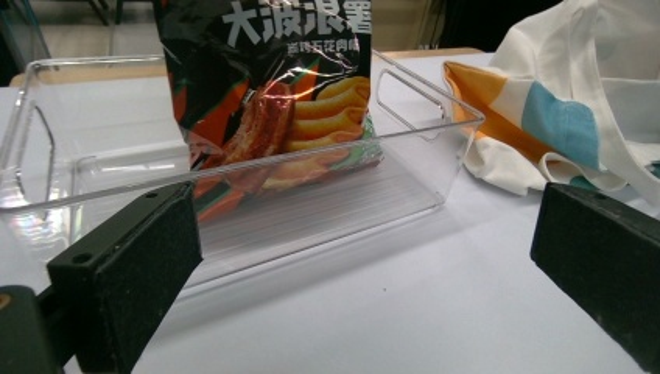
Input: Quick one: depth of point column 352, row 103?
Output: approx. 20.5 cm
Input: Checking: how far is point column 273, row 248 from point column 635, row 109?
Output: approx. 37.6 cm
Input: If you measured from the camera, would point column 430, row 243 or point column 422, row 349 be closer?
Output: point column 422, row 349
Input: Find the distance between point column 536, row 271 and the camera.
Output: approx. 22.7 cm
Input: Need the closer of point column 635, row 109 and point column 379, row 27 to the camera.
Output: point column 635, row 109
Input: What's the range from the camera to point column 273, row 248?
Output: approx. 21.9 cm
